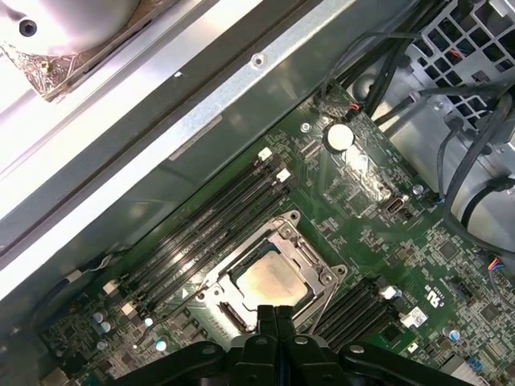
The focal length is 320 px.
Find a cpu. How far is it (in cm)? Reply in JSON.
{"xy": [269, 281], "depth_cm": 23.7}
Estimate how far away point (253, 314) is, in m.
0.236
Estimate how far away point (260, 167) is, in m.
0.244
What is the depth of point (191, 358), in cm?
10.1
